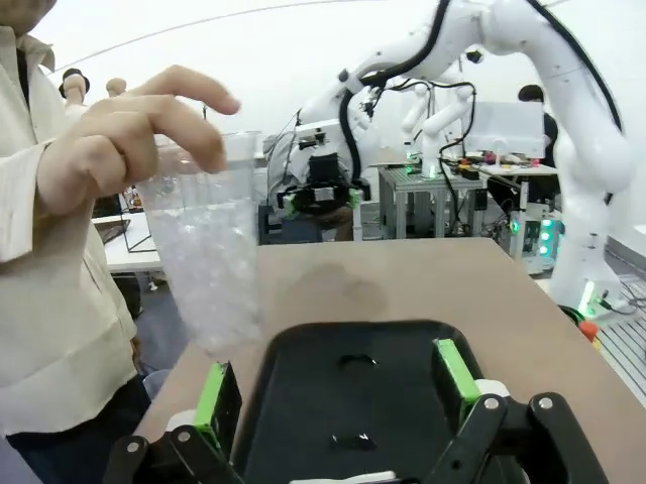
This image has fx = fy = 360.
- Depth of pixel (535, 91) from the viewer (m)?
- 2.416 meters
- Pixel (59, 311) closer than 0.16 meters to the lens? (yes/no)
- no
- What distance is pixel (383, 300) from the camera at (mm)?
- 606 millimeters
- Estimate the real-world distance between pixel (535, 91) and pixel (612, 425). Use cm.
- 295.8 centimeters
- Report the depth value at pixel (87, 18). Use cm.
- 296.3 centimeters
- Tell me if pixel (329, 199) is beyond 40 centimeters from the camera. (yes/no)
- yes
